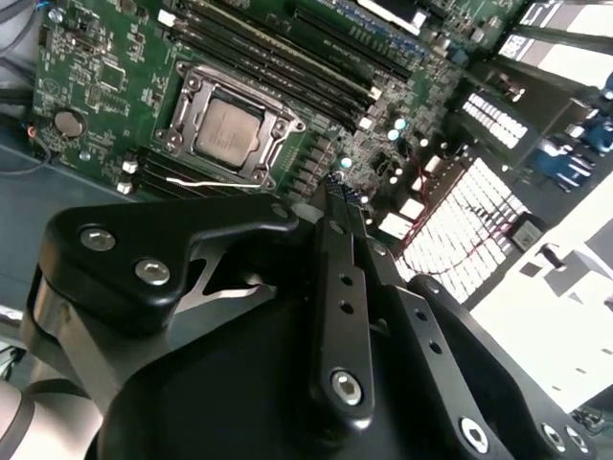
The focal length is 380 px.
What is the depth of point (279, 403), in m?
0.063
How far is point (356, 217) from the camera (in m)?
0.136
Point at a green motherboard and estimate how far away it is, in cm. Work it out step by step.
Position in the image: (135, 72)
Opposite edges: (34, 100), (446, 100)
Span in pixels = 446 - 34 = 412 px
True span ~ 31.0 cm
Depth = focal length * true span / span in pixels = 380 * 31.0 / 412 = 28.6 cm
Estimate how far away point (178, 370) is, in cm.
6.1
